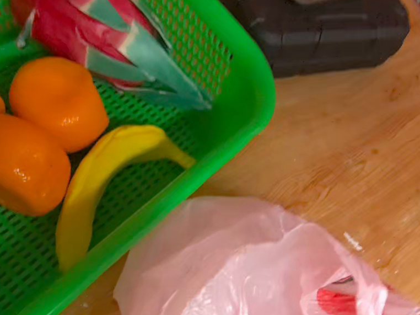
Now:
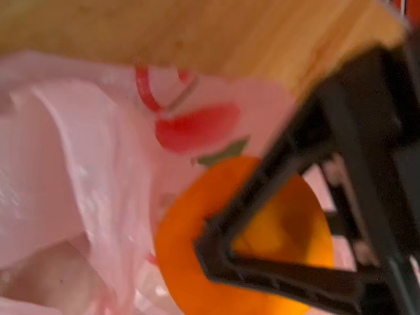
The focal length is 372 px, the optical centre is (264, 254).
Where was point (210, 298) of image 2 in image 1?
moved
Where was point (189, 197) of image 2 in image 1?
moved
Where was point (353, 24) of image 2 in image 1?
out of view
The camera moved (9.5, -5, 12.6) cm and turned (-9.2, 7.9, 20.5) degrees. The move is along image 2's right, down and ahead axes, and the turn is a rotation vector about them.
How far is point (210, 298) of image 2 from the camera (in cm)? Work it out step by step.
In image 1: it moved, so can't triangulate
Depth ≈ 15.2 cm
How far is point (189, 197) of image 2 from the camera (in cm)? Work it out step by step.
In image 1: it moved, so can't triangulate
Depth ≈ 14.8 cm
